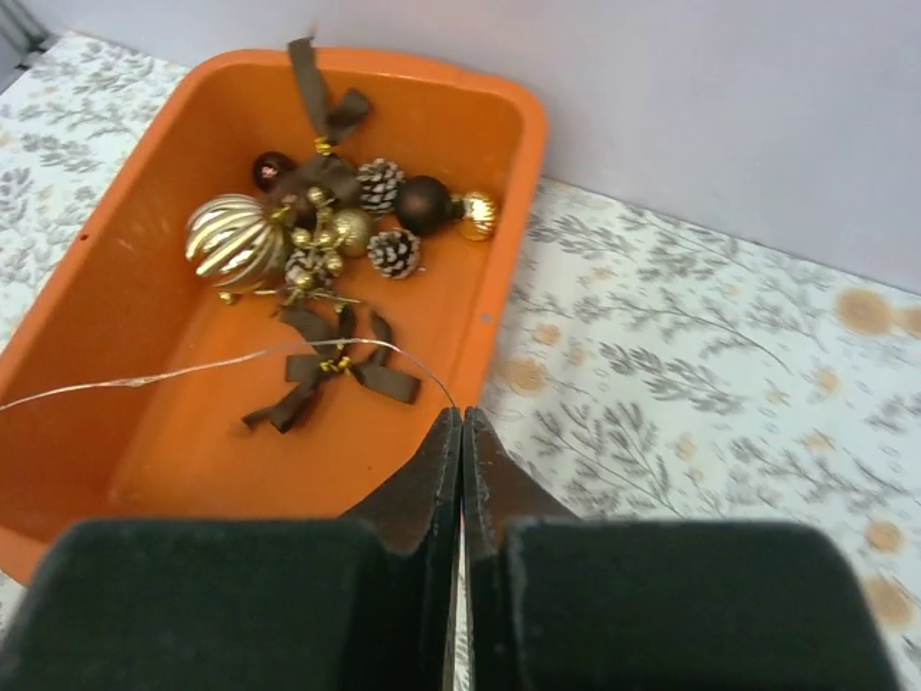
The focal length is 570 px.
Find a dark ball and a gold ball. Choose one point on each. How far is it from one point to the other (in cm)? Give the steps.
Dark ball: at (269, 166), depth ≈ 47.4 cm
Gold ball: at (353, 223), depth ≈ 43.6 cm
Gap across the image ≈ 9.8 cm
Depth gap = 47.4 − 43.6 = 3.8 cm
Straight-line distance = √(gap across the image² + depth gap²) = √(9.8² + 3.8²) = 10.5 cm
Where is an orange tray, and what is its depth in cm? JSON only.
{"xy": [123, 310], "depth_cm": 39.2}
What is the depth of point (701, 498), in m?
0.371
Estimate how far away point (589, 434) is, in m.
0.396
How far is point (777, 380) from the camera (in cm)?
40.0
